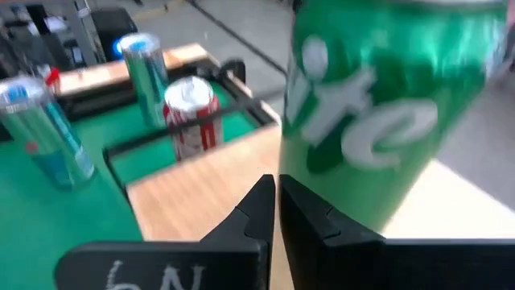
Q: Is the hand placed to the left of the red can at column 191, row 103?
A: No.
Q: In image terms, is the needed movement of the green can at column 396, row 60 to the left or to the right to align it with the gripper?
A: Left.
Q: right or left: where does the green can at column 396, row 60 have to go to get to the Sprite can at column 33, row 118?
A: Left.
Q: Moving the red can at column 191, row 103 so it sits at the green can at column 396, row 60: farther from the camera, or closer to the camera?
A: Closer.
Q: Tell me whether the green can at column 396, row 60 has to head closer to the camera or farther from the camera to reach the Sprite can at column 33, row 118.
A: Farther.
